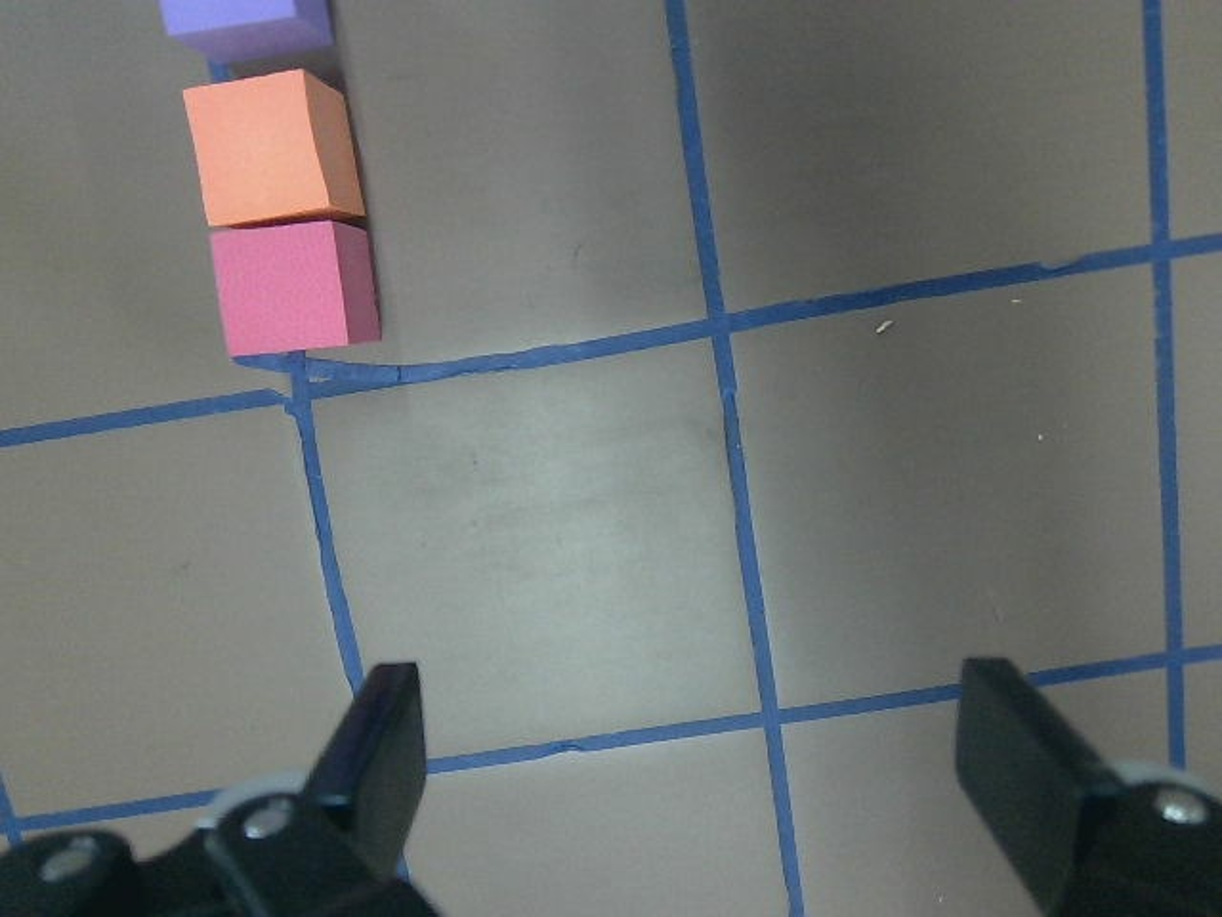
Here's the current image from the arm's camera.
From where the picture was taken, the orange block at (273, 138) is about 0.42 meters away.
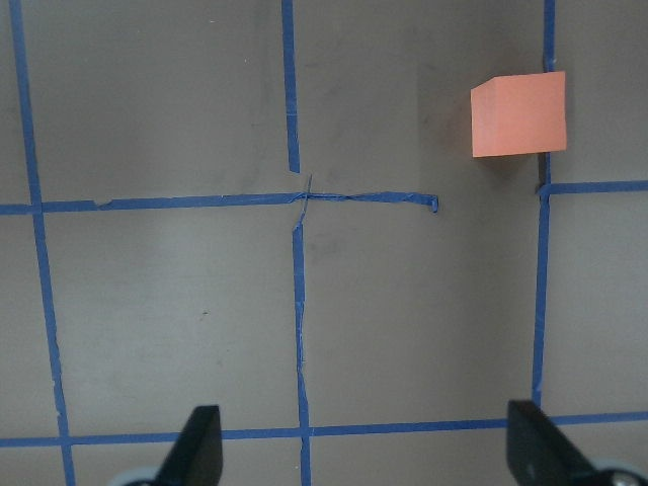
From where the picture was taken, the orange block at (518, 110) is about 0.38 meters away.
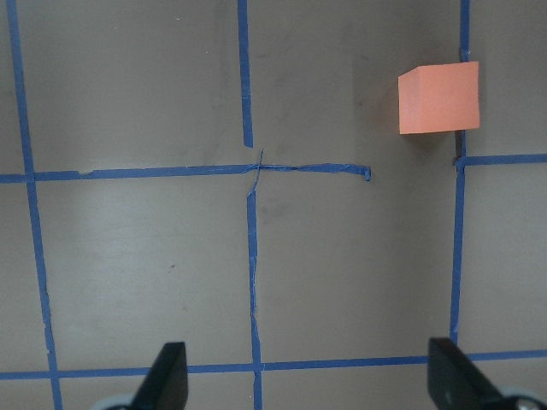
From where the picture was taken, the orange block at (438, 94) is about 0.38 meters away.
